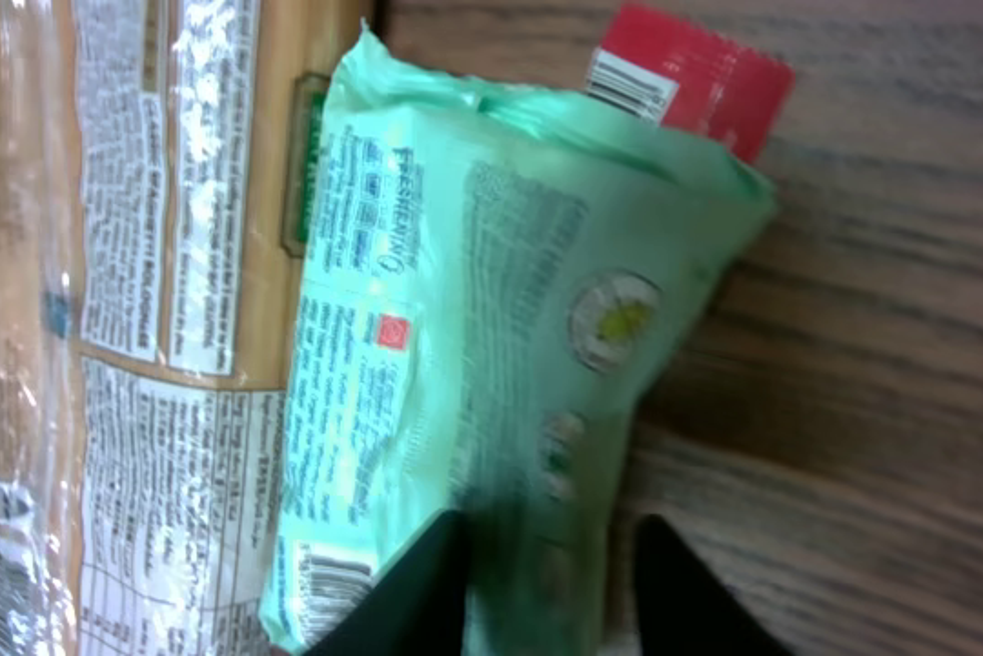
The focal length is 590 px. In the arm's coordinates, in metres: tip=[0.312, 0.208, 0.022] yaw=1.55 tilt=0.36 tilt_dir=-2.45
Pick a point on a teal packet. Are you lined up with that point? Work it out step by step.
Teal packet: at (528, 234)
Spot straight below the gripper: (591, 470)
Offset right in the picture ~ -0.005 m
Offset up in the picture ~ 0.049 m
Picture right, in the arm's axes = (cos(yaw), sin(yaw)) = (cos(1.55), sin(1.55)) = (0.021, 1.000)
Picture up, in the arm's axes = (-sin(yaw), cos(yaw)) = (-1.000, 0.021)
Move = offset right * picture right + offset up * picture up = -0.005 * (0.021, 1.000) + 0.049 * (-1.000, 0.021) = (-0.049, -0.004) m
New position = tip + move = (0.312, 0.208) + (-0.049, -0.004) = (0.263, 0.204) m
Distance to move = sqrt((-0.049)**2 + (-0.004)**2) = 0.049 m
Lined up (within 0.02 m)? 0.049 >= 0.02, so no
